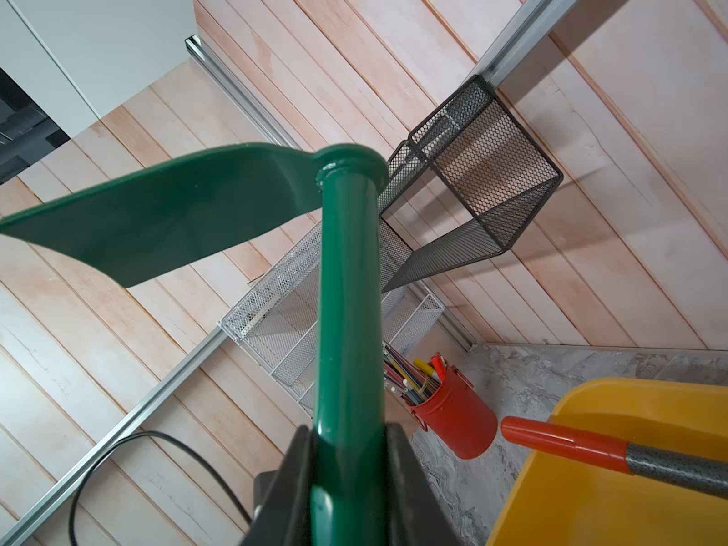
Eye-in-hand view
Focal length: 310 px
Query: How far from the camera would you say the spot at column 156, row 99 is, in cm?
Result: 68.3 cm.
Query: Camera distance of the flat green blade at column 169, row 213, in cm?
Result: 12.5 cm.
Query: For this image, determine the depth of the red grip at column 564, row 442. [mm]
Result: 294 mm.
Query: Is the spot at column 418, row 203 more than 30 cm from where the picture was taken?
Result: Yes.
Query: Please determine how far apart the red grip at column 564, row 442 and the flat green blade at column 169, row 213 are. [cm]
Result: 36.0 cm.
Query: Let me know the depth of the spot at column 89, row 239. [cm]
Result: 12.3 cm.
